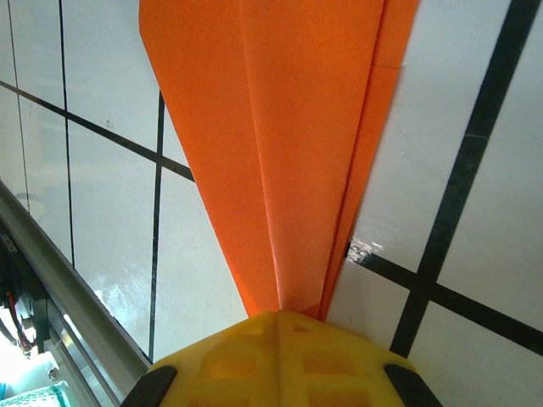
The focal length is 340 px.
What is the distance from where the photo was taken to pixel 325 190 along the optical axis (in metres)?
0.078

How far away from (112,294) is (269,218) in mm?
132

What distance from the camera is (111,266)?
0.174 metres

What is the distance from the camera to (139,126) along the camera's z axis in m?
0.133

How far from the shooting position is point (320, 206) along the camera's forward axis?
79mm

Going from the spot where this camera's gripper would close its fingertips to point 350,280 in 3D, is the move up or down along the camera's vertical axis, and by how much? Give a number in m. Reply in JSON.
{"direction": "up", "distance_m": 0.017}

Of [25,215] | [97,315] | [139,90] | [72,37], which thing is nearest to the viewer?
[139,90]

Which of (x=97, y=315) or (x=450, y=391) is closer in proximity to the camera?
(x=450, y=391)

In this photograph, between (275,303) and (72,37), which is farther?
(72,37)

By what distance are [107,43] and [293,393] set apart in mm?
150

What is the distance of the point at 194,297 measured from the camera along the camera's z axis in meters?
0.125

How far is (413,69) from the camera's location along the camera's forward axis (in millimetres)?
62

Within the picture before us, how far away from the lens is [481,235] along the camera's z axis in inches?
2.31

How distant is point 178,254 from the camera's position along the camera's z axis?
128mm

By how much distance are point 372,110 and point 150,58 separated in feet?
0.280

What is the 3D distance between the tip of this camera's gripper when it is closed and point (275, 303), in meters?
0.008

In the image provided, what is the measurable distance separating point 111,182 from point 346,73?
0.421 feet

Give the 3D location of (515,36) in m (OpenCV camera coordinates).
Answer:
(0.038, -0.026, 0.051)

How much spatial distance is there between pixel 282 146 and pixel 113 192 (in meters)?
0.109

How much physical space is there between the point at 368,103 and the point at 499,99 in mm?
23

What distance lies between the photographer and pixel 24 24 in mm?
211

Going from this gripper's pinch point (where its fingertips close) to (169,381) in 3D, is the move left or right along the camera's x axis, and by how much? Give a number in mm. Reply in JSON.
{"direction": "left", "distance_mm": 20}

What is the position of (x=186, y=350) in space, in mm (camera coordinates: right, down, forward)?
(-18, 30, 70)

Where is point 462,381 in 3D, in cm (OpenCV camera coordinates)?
(3.7, 3.4, 6.5)

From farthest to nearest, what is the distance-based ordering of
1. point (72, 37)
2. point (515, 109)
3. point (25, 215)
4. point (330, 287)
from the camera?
point (25, 215)
point (72, 37)
point (330, 287)
point (515, 109)

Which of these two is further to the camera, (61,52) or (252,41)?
(61,52)

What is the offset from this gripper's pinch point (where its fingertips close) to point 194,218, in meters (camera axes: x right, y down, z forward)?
(-0.029, -0.030, 0.024)
